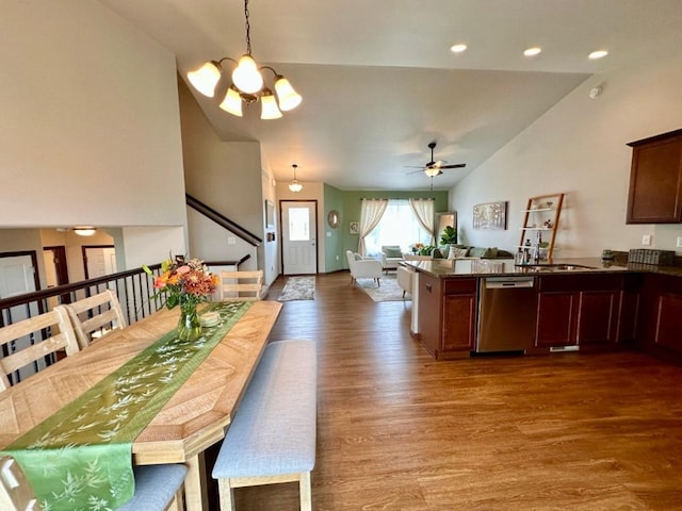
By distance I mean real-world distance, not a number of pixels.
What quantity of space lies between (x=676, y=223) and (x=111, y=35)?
18.9 feet

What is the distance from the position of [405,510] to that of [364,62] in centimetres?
407

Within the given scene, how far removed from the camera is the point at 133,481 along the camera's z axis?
2.79 ft

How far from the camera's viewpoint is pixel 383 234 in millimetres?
9109

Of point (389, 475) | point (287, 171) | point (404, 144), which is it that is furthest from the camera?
point (287, 171)

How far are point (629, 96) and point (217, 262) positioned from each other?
236 inches

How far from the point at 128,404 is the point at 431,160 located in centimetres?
662

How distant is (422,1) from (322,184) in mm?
5640

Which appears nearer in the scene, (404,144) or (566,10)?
(566,10)

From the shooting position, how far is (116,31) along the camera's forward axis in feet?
9.16

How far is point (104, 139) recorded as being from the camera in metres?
2.70

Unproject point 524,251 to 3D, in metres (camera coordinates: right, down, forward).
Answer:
(3.29, -0.07, 5.15)

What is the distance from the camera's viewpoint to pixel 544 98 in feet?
14.7

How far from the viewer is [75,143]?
2.43 m

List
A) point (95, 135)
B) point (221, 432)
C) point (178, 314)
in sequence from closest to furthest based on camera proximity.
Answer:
point (221, 432) < point (178, 314) < point (95, 135)

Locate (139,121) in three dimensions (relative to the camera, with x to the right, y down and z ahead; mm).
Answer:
(-2167, -1435, 3086)

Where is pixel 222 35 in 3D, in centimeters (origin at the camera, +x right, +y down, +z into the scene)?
(-121, -224, 293)

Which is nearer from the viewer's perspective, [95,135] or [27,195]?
[27,195]

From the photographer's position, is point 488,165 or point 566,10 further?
point 488,165

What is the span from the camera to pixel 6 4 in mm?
1931

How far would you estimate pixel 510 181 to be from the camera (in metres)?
5.91

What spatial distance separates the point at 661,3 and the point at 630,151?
155 centimetres

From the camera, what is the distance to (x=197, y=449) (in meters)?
0.91
